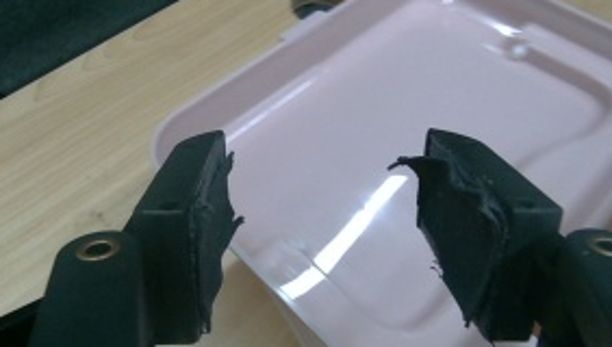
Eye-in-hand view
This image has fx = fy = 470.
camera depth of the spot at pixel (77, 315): 59 millimetres
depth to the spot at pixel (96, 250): 72 millimetres
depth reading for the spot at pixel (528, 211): 77 millimetres
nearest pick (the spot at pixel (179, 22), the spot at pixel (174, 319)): The spot at pixel (174, 319)
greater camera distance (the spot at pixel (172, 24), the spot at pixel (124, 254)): The spot at pixel (172, 24)
